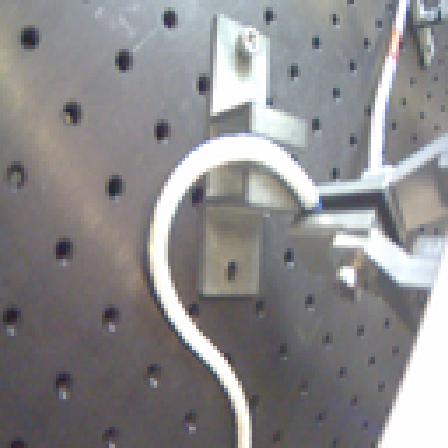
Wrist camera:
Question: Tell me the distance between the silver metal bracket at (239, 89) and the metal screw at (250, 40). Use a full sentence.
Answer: The silver metal bracket at (239, 89) and the metal screw at (250, 40) are 0.7in apart.

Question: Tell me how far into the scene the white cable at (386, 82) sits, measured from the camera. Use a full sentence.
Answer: The estimated depth of the white cable at (386, 82) from the camera is 8.5in.

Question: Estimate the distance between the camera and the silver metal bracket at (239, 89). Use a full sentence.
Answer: In this image, the depth of the silver metal bracket at (239, 89) is roughly 6.0in.

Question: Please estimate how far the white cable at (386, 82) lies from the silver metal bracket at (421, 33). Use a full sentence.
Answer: The actual distance between the white cable at (386, 82) and the silver metal bracket at (421, 33) is close to 3.9in.

